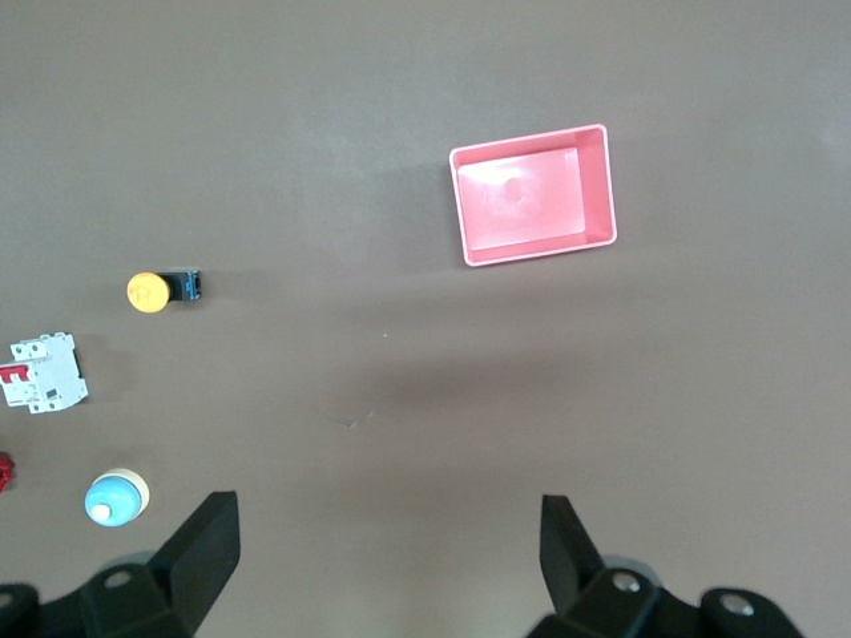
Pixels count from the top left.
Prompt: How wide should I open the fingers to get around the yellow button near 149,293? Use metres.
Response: 0.039 meters

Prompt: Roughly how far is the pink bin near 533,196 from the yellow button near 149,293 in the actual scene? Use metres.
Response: 0.395 meters

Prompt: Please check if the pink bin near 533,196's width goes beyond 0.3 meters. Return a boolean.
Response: false

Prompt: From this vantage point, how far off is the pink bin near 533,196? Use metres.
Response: 0.541 meters

